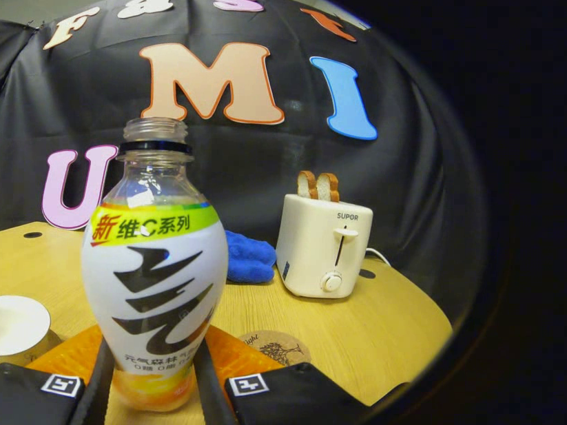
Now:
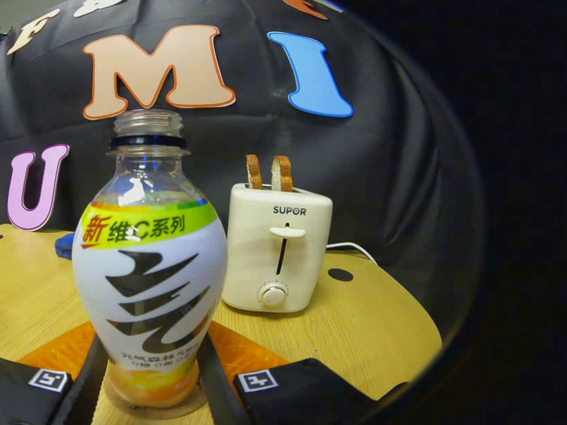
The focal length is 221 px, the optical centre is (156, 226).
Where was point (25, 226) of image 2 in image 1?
[64, 225]
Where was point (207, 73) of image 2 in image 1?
[260, 91]
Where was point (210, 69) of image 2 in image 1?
[263, 88]
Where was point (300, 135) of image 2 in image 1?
[335, 154]
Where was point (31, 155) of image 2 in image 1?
[72, 153]
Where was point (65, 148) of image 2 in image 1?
[114, 149]
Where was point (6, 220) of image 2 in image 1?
[40, 217]
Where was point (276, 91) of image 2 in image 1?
[317, 114]
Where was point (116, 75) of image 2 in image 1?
[175, 83]
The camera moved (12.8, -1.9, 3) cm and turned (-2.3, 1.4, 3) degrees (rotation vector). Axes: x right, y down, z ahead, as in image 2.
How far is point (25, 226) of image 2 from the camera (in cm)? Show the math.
Same point in image 1: (64, 225)
Lens distortion: too large to triangulate
Estimated depth ≈ 70.8 cm
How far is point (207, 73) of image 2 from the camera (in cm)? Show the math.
Same point in image 1: (260, 91)
Lens distortion: too large to triangulate
Estimated depth ≈ 43.0 cm
